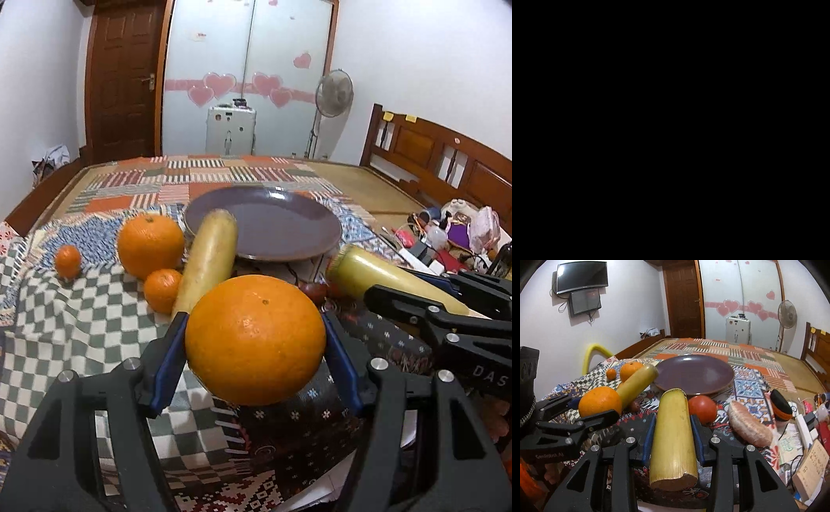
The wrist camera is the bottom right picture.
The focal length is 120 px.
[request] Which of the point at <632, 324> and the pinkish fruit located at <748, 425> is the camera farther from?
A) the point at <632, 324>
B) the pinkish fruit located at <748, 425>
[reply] A)
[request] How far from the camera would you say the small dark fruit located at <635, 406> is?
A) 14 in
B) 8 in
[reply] B)
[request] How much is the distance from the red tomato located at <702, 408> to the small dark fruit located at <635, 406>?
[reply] 5 in.
